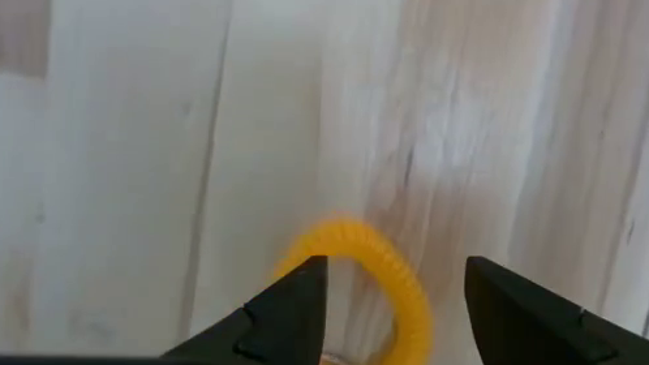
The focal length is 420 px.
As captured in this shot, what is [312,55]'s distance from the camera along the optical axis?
0.372ft

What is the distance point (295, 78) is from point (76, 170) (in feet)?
0.205

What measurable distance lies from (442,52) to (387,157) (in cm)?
3.2

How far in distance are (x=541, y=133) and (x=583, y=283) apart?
4.7cm

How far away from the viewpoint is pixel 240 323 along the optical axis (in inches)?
2.74

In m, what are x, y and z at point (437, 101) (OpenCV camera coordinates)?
(0.031, -0.022, 0.114)

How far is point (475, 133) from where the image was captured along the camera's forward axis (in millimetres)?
115

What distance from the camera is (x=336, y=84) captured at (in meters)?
0.114

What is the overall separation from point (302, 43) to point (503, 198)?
0.229ft

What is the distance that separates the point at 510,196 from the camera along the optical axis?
0.383ft

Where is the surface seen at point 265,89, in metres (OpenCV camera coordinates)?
(-0.015, -0.024, 0.114)

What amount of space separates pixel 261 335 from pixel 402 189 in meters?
0.064

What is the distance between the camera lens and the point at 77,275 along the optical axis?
11.9 cm

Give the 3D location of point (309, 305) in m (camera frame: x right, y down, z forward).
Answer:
(-0.003, 0.024, 0.082)

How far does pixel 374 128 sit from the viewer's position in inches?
4.53

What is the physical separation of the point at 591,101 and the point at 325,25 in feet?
0.252

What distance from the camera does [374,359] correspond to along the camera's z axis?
0.122 metres

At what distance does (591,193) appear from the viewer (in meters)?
0.117
